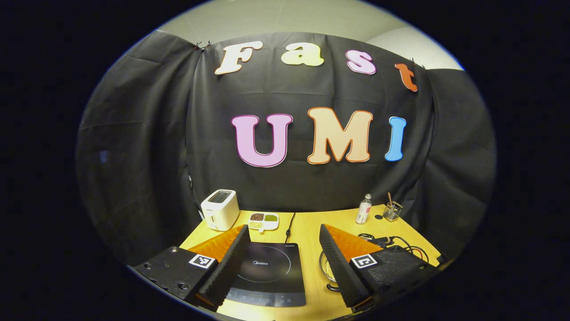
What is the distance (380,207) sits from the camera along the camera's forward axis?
0.733m

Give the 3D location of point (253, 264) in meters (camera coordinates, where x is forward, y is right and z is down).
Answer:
(0.347, -0.107, 0.375)

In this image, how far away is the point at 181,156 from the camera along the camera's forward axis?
26.96 inches

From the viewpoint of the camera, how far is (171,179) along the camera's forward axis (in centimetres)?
60.2

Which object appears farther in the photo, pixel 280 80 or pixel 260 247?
pixel 280 80

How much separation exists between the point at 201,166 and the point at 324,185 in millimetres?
697

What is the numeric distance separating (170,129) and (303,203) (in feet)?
2.906

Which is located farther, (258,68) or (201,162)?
(201,162)

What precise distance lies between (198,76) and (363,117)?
1.005m

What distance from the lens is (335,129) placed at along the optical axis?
0.648 m

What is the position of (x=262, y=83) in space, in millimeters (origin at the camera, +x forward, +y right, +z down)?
(622, -118, -465)

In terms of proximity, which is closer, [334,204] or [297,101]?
[297,101]

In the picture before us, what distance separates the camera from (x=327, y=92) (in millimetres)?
623

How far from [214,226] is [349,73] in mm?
1124

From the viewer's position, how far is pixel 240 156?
0.703 meters

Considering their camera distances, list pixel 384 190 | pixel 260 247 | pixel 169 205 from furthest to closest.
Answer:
pixel 384 190 > pixel 169 205 > pixel 260 247

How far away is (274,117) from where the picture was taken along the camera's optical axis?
0.656 meters

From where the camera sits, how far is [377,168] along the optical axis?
70.0cm

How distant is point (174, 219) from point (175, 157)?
416 mm

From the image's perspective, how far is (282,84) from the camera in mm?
622

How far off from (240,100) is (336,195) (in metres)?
0.786

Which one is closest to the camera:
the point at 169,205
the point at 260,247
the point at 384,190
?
the point at 260,247

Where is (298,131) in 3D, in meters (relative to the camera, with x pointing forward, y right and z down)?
(0.671, 0.059, -0.175)
